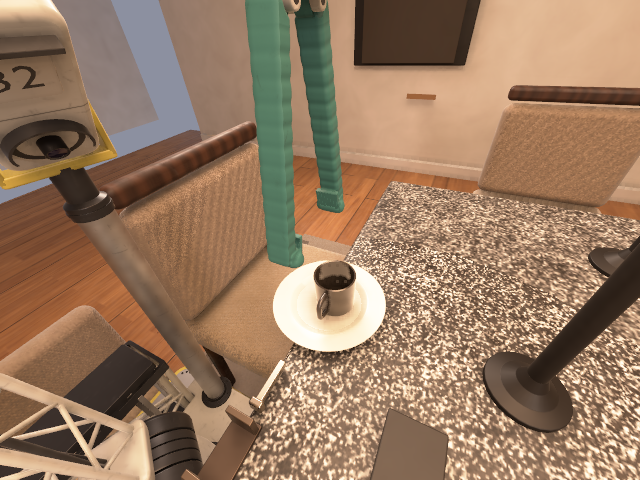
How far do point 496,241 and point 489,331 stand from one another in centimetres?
32.7

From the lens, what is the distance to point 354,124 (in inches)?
113.65

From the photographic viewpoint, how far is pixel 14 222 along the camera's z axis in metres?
2.468

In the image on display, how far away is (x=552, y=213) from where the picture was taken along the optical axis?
0.872 metres

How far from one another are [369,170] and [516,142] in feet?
5.683

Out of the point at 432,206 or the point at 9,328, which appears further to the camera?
the point at 9,328

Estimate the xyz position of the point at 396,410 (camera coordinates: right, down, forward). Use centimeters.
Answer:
(13.0, 28.9, 45.7)

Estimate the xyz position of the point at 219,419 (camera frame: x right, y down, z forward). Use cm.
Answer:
(-28.9, 51.6, 77.5)

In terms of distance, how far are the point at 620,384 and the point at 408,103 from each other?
2.602 metres

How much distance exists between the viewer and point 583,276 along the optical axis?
0.662 meters

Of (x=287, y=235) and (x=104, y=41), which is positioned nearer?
(x=287, y=235)

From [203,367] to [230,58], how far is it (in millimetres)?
3449

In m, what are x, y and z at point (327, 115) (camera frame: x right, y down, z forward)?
(0.010, -0.161, 0.348)

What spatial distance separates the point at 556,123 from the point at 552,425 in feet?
4.205

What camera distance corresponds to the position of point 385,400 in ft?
1.542

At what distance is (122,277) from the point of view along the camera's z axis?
47.4 cm

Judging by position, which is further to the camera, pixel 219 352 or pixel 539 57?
pixel 539 57

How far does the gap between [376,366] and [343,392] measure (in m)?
0.080

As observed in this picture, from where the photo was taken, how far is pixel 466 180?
2647mm

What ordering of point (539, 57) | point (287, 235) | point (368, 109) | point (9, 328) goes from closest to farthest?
1. point (287, 235)
2. point (9, 328)
3. point (539, 57)
4. point (368, 109)

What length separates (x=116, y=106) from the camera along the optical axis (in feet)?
14.665

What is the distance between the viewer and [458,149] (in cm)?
258.4

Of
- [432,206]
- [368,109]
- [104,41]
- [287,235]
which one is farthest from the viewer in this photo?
[104,41]
